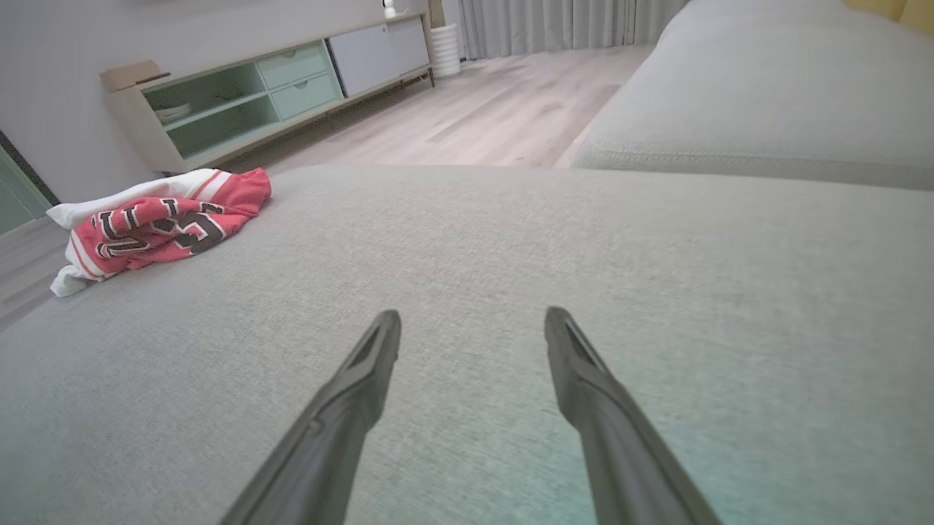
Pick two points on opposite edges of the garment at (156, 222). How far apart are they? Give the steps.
Actual size ≈ 7.4 cm
Edges: (146, 183), (166, 260)
Size in the image = √((166 - 146)² + (260 - 183)²) = 80 px
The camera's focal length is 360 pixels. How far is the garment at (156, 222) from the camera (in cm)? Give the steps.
Distance = focal length · actual size / size in the image = 360 · 7.4 / 80 = 33.3 cm
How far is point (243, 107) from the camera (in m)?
1.807
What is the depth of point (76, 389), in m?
0.226
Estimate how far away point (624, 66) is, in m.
2.292
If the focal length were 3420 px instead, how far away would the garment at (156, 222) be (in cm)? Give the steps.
Distance = focal length · actual size / size in the image = 3420 · 7.4 / 80 = 316.4 cm
